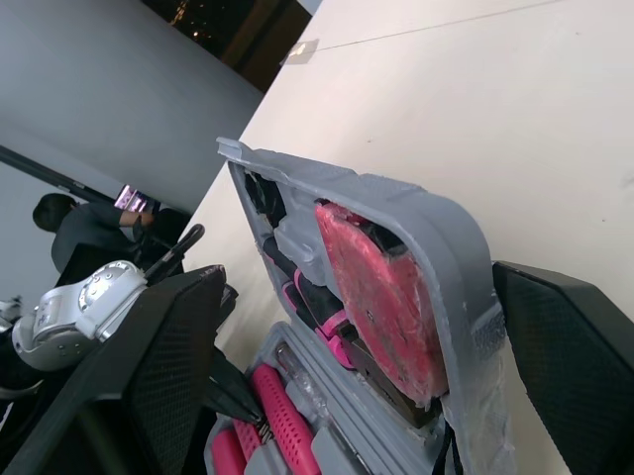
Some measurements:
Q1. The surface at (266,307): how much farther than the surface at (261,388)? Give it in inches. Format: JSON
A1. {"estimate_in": 3.0}

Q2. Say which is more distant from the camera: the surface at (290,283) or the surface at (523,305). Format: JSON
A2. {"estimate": "surface at (290,283)"}

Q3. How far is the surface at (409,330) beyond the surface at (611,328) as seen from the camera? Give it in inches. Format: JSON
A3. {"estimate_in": 1.2}

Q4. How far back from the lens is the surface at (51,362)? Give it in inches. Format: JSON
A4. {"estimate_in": 13.5}

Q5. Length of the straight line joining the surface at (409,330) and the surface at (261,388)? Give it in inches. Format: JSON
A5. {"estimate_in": 8.9}

